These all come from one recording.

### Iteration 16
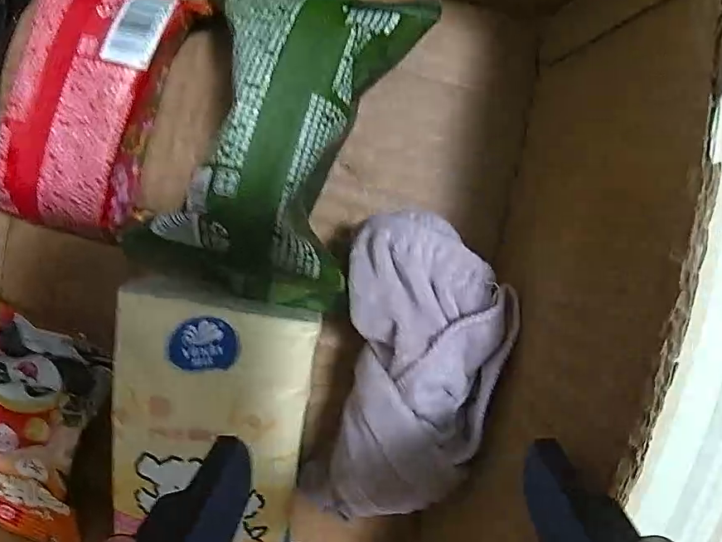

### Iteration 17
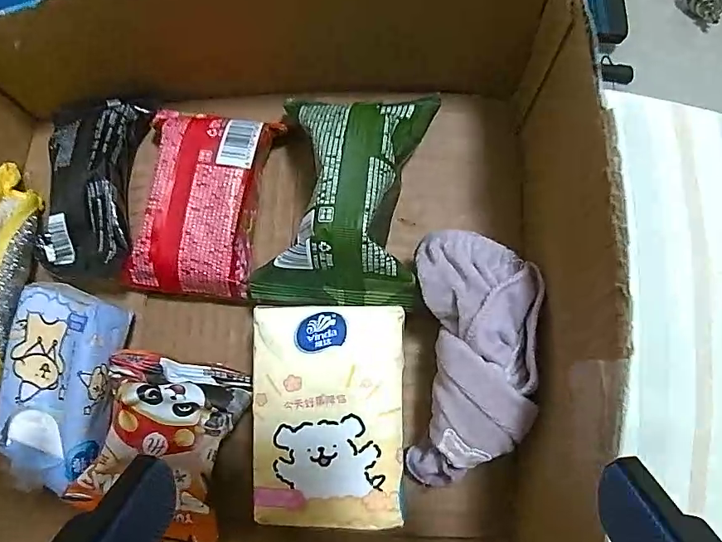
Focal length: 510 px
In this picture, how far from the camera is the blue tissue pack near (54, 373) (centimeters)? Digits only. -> 21
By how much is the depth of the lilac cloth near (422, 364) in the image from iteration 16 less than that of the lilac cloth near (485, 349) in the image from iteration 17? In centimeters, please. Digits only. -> 5
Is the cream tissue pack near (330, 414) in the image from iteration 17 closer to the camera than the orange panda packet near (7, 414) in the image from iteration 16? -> No.
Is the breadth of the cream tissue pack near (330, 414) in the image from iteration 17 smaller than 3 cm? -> No.
